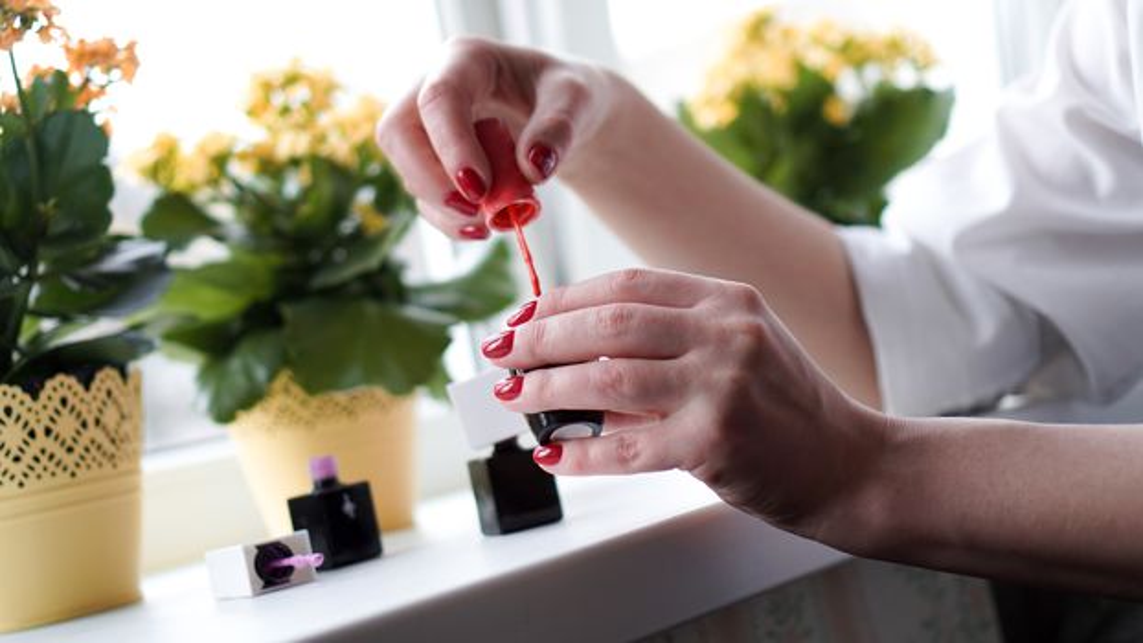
**How far is the potted plant @ (305, 291) from me, looking through this camera?
A: 28.5 cm
B: 14.2 cm
C: 114.5 cm
D: 57.2 cm**
C: 114.5 cm

**which is deeper the yellow flower pot @ (328, 434) or the purple nail polish bottle @ (337, 517)
A: the purple nail polish bottle
B: the yellow flower pot**
B: the yellow flower pot

**Which has the larger distance to the camera, the surface at (206, 230) or the surface at (734, 480)?
A: the surface at (206, 230)
B: the surface at (734, 480)**
A: the surface at (206, 230)

**Could you estimate how far the surface at (1000, 199) is from the camera?
A: 113.4 cm
B: 52.6 cm
C: 77.2 cm
D: 166.5 cm**
A: 113.4 cm

**Camera distance of the open nail polish bottle @ (506, 463)?
A: 98.6 cm
B: 21.0 cm
C: 45.6 cm**
A: 98.6 cm

**I'd like the distance from the camera to the surface at (311, 236).
A: 272.4 cm
B: 75.6 cm
C: 177.7 cm
D: 115.9 cm**
D: 115.9 cm

